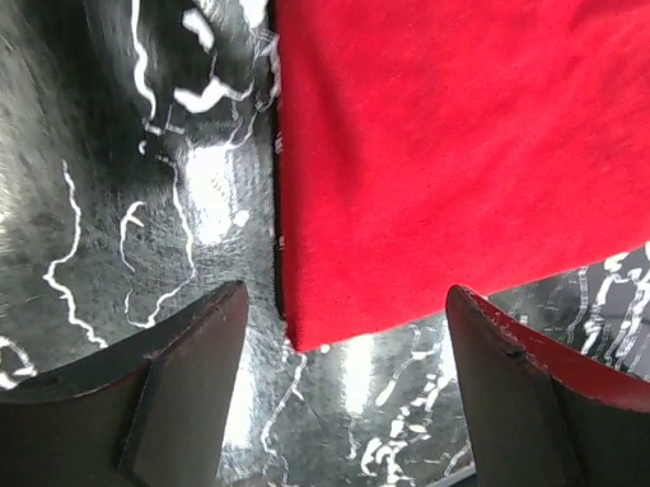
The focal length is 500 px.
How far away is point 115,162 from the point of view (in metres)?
0.161

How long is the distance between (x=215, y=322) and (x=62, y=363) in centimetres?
10.7

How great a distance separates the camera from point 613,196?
249 millimetres

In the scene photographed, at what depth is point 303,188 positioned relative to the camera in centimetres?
17.8

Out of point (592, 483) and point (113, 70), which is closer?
point (592, 483)

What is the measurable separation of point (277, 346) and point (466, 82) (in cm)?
14.1

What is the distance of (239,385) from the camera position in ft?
0.775

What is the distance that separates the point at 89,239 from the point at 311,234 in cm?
7.6

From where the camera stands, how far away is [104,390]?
0.071 m

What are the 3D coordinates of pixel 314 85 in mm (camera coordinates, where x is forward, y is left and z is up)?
(162, 3, 52)

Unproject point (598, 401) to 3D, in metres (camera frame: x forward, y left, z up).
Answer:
(0.063, -0.036, -0.021)

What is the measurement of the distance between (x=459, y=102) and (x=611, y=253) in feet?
0.484

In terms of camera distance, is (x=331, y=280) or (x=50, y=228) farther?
(x=331, y=280)

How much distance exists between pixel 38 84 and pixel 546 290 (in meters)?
0.285

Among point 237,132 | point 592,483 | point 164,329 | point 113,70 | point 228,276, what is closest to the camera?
point 592,483

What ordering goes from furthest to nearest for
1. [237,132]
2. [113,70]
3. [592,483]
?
[237,132]
[113,70]
[592,483]

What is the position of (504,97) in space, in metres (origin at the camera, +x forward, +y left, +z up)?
(0.194, -0.072, 0.059)

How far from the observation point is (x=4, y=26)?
0.432 ft

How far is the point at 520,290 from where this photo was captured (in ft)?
0.965

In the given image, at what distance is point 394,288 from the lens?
21.8 cm

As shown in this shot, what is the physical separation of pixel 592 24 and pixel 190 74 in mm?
164

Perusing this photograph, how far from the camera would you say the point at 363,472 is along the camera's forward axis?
32.4cm
